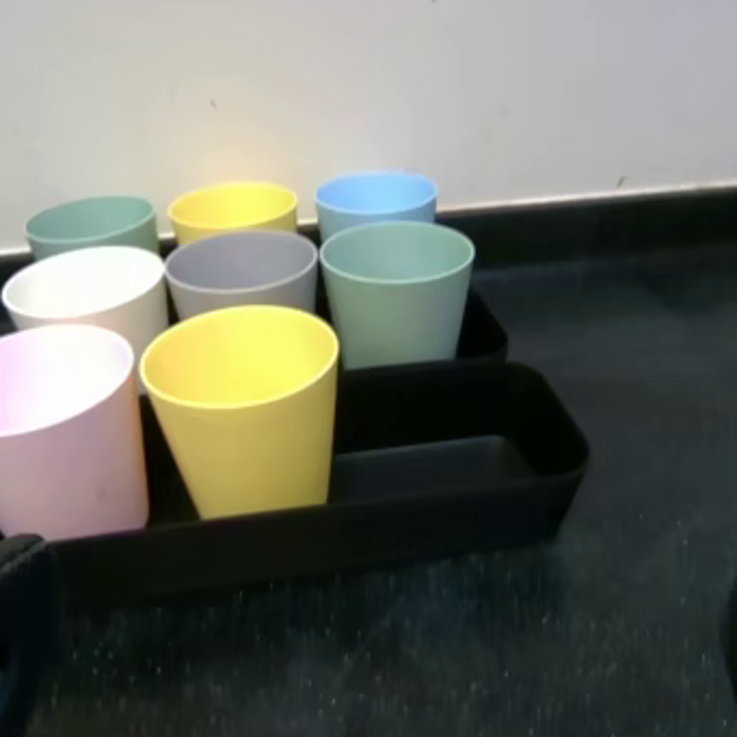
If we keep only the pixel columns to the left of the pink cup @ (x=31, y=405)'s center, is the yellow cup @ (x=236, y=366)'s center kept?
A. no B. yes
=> A
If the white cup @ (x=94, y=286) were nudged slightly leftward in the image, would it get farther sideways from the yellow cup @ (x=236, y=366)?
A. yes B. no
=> A
